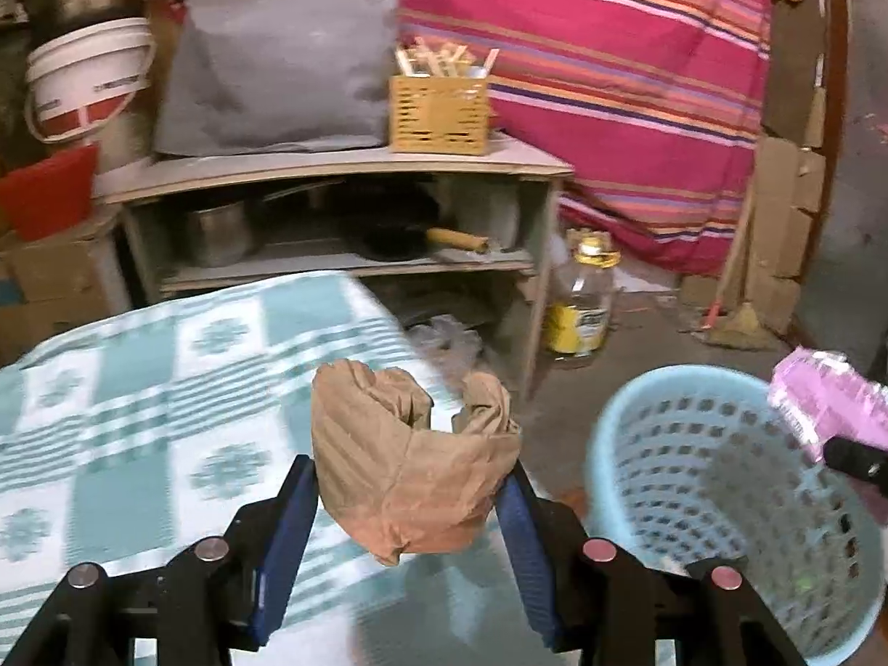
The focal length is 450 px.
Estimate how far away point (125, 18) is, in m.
0.59
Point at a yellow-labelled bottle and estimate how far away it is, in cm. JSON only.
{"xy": [582, 307], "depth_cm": 104.3}
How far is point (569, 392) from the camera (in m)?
1.05
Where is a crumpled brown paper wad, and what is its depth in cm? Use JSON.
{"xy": [412, 467], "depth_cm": 10.3}
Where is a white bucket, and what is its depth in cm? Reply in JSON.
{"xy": [88, 78], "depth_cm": 58.6}
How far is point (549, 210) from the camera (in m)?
0.72
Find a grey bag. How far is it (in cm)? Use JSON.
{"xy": [277, 64], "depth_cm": 60.8}
